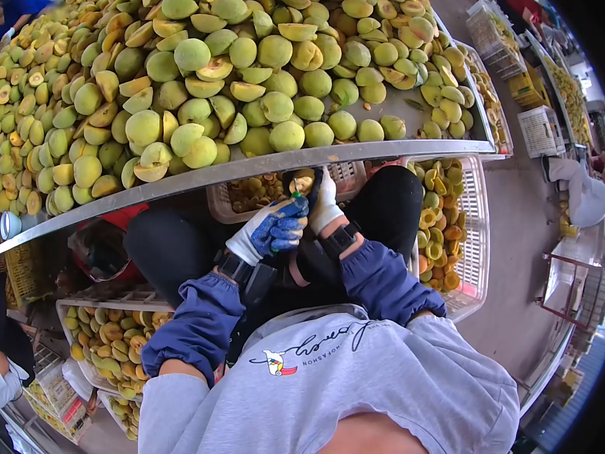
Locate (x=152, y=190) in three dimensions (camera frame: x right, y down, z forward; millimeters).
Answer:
(-225, -56, 296)

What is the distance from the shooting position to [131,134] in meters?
0.25

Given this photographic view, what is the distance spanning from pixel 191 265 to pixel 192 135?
207 millimetres

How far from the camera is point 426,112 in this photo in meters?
0.43

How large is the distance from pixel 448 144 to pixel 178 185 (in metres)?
0.49

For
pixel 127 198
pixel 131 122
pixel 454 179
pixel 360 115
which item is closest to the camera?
pixel 131 122

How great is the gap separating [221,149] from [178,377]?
1.102ft

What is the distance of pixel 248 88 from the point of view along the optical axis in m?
0.29

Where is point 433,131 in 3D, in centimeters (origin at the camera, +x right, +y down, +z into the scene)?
(29.1, -20.4, 41.7)

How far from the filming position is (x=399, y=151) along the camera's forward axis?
0.36 meters

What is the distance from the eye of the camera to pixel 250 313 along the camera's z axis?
365 millimetres

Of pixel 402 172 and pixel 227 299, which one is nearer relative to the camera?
pixel 227 299

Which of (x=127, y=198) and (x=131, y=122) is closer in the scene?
(x=131, y=122)

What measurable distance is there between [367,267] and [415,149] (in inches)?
8.87

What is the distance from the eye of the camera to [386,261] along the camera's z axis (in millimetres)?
350

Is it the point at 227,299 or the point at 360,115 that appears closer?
the point at 227,299

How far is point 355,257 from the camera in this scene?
1.223 ft

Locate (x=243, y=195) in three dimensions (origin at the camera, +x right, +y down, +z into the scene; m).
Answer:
(-0.184, -0.101, 0.716)

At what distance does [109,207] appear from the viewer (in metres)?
0.28

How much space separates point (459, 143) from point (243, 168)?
436 millimetres

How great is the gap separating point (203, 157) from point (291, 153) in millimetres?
129

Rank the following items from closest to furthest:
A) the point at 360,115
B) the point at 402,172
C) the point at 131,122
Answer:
the point at 131,122 → the point at 360,115 → the point at 402,172

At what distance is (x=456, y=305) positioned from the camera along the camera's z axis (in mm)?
670
